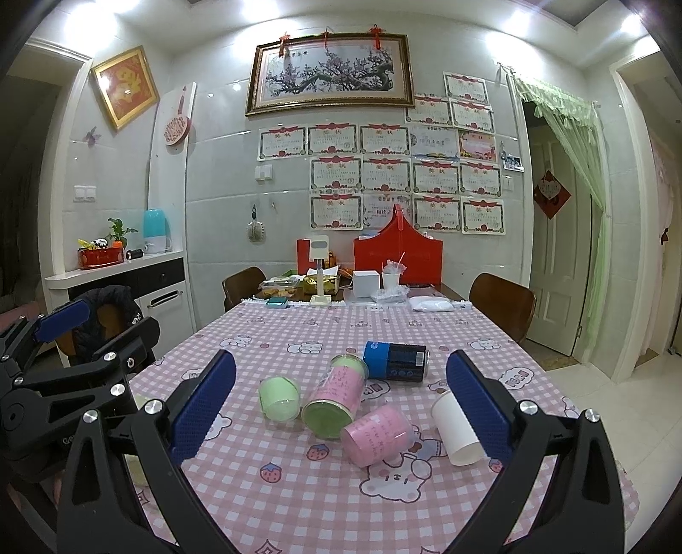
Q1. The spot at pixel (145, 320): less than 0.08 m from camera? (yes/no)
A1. No

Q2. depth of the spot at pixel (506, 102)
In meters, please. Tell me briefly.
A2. Approximately 1.108 m.

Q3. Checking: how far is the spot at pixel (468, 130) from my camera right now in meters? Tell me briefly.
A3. Roughly 1.187 m from the viewpoint.

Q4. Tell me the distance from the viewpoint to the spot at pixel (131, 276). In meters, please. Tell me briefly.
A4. Estimated at 1.019 m.

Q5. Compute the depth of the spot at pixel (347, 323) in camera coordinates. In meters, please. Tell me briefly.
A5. About 0.733 m.

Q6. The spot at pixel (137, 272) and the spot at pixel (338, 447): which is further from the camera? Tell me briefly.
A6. Probably the spot at pixel (137, 272).

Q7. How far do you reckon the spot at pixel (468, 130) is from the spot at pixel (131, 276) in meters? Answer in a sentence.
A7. It comes to 1.962 m.

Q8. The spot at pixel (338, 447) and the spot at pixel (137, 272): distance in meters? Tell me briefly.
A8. 1.321 m

